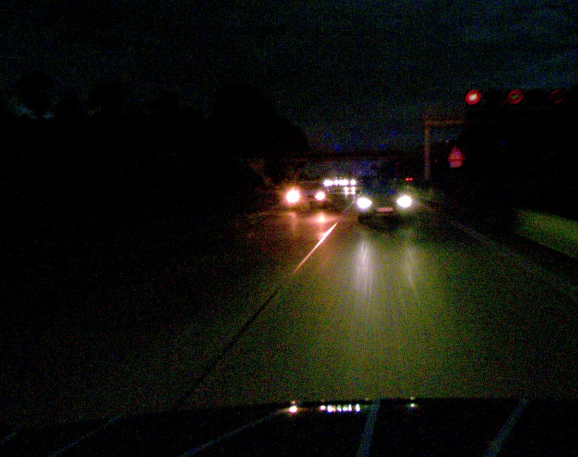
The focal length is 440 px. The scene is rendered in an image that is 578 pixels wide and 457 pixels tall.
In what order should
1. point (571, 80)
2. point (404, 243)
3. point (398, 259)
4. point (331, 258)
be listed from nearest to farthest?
point (398, 259), point (331, 258), point (404, 243), point (571, 80)

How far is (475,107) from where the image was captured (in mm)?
35665

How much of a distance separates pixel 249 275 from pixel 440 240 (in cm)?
492

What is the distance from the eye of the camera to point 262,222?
58.0 feet

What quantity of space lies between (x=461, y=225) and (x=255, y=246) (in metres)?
6.37

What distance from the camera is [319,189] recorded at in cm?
2500

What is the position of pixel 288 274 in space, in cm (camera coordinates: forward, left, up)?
(798, 0, -81)

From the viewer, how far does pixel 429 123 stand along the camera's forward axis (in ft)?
123

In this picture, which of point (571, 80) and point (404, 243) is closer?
point (404, 243)

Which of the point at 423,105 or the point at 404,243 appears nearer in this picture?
the point at 404,243

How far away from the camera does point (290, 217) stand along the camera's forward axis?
750 inches

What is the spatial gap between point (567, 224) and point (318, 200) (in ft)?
52.0

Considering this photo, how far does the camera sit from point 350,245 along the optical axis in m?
10.7

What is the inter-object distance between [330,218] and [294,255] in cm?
825

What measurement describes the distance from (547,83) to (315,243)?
34.8 m

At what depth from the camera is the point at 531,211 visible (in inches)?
365

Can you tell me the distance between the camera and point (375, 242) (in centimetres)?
1080

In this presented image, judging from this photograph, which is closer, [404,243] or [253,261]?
[253,261]

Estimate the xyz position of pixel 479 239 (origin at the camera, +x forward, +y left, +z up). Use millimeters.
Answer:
(10182, -4620, -318)

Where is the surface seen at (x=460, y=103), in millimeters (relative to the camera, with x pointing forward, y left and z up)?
(36778, -15250, 11175)

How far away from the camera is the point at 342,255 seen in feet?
30.7

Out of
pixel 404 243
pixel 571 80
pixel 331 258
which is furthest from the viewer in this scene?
pixel 571 80

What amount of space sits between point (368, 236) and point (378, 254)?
2.73 m
